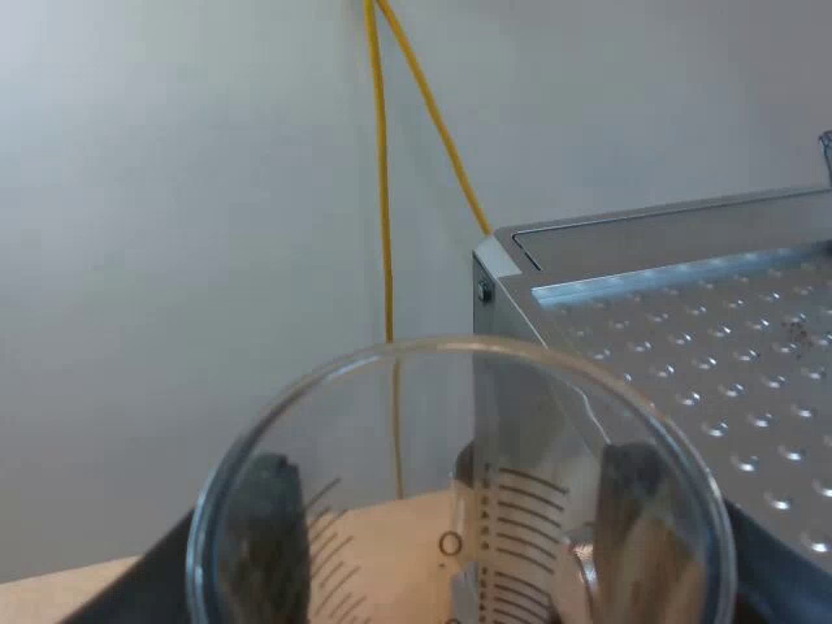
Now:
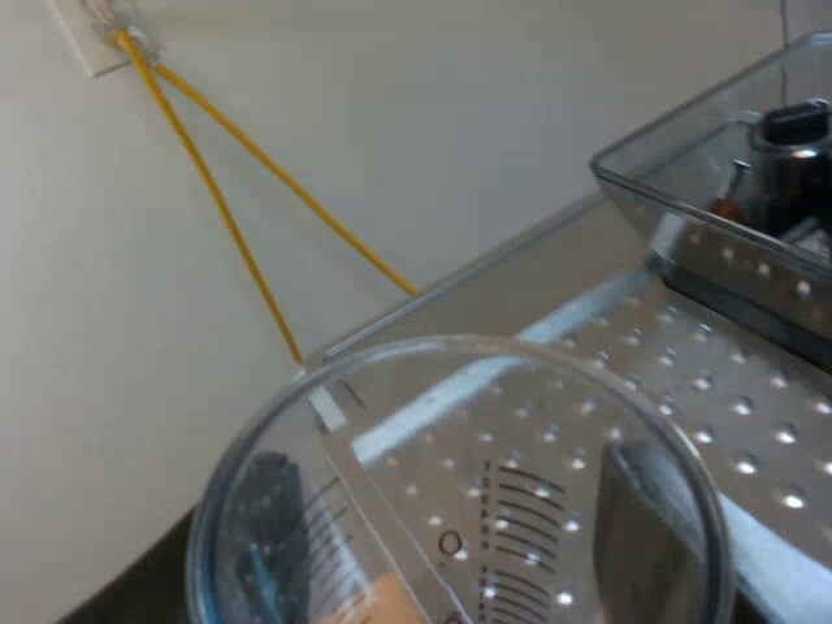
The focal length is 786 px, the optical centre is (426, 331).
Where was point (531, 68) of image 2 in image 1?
[698, 122]
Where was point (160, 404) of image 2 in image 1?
[258, 300]
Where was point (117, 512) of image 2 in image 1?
[183, 383]
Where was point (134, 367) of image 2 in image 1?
[251, 258]
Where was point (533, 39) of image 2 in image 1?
[711, 97]
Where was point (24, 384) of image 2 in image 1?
[154, 235]
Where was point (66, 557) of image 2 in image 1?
[125, 405]
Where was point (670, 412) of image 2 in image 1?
[827, 346]
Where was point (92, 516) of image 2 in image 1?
[162, 378]
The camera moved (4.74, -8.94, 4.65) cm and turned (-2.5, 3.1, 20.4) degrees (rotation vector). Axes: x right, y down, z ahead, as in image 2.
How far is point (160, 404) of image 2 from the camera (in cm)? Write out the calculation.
Match in image 1: (258, 300)
Lens distortion: small
Corrected for the turn = (258, 300) rotated by (2.5, -3.1, -20.4) degrees = (207, 335)
Parallax in y = 335 - 404 = -69 px
Pixels from centre = 335 - 331 = 4 px
Depth = (focal length · move down - pixels from centre · move ahead) / parallax = (786 · (-8.94) - 4 · 4.65) / (-69) = (-7026.84 - 18.6) / (-69) = -7045.44 / (-69) = 102.1 cm
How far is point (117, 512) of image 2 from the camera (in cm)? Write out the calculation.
Match in image 1: (183, 383)
Lens distortion: small
Corrected for the turn = (183, 383) rotated by (2.5, -3.1, -20.4) degrees = (166, 440)
Parallax in y = 440 - 512 = -72 px
Pixels from centre = 440 - 331 = 109 px
Depth = (focal length · move down - pixels from centre · move ahead) / parallax = (786 · (-8.94) - 109 · 4.65) / (-72) = (-7026.84 - 506.85) / (-72) = -7533.69 / (-72) = 104.6 cm
